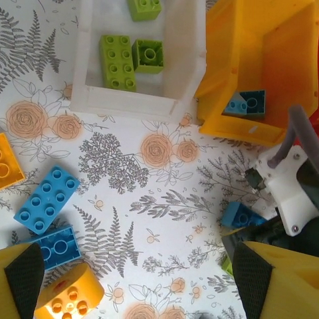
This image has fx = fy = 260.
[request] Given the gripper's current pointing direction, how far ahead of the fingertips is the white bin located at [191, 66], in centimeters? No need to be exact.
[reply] 20 centimeters
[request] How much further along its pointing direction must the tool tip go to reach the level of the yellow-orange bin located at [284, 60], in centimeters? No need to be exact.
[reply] 29 centimeters
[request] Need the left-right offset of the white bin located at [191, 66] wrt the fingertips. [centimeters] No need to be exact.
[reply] 5 centimeters right
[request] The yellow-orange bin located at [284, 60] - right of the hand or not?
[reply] yep
